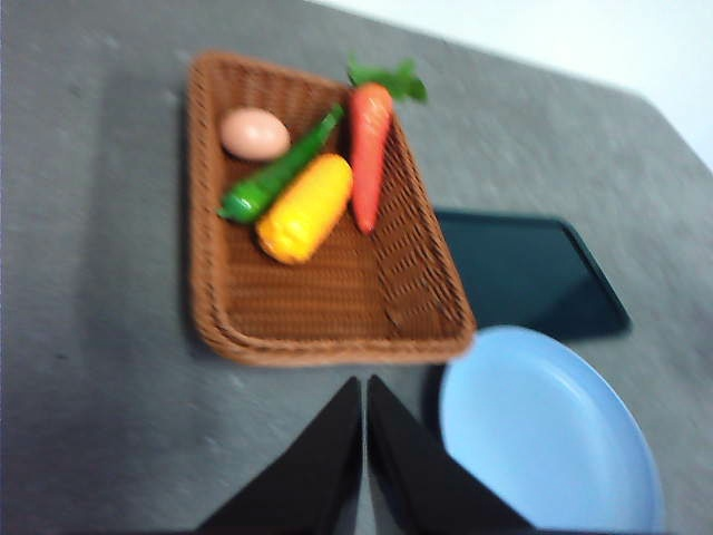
* **pixel of the orange-yellow corn:** (302, 207)
* **green pepper (x, y):** (273, 180)
* **distance from camera to pixel (281, 336):** 0.364m
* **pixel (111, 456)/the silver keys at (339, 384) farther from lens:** Not in view
* **deeper of the brown wicker basket at (266, 294) and pixel (383, 88):** Pixel (383, 88)
* **carrot position in the image:** (369, 151)
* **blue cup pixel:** No blue cup visible
